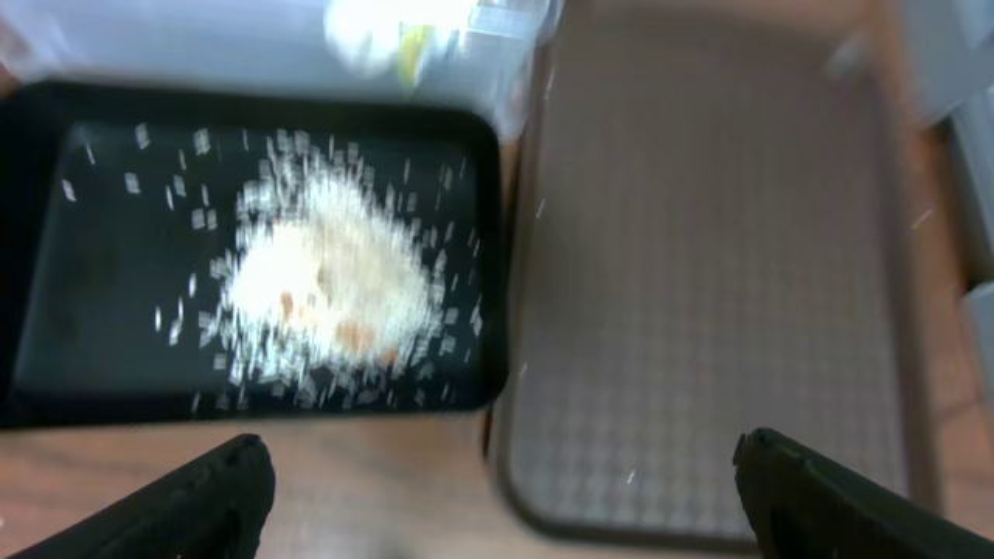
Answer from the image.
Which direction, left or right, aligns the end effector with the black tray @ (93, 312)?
left

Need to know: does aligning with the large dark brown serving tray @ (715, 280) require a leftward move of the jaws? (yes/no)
No.

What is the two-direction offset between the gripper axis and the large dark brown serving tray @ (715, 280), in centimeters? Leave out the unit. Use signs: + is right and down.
15, 8

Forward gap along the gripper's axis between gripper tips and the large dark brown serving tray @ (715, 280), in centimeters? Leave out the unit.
24

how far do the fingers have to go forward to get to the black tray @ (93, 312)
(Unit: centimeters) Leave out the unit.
17

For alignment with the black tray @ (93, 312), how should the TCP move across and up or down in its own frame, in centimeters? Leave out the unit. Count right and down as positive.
-22, 7

